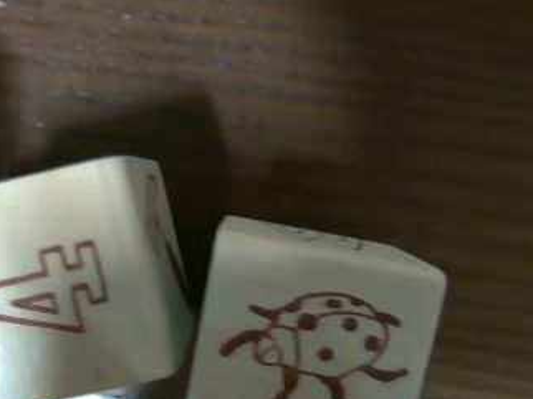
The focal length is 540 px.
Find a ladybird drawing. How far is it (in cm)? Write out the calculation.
Pixel: (321, 340)
Edges: (226, 340), (379, 360)
Size in the image = √((379 - 226)² + (360 - 340)²) = 154 px
True size ≈ 2.0 cm
Depth = focal length × true size / size in the image = 540 × 2.0 / 154 = 7.0 cm
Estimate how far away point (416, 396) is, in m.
0.07
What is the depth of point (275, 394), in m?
0.07
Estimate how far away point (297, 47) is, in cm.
9.3
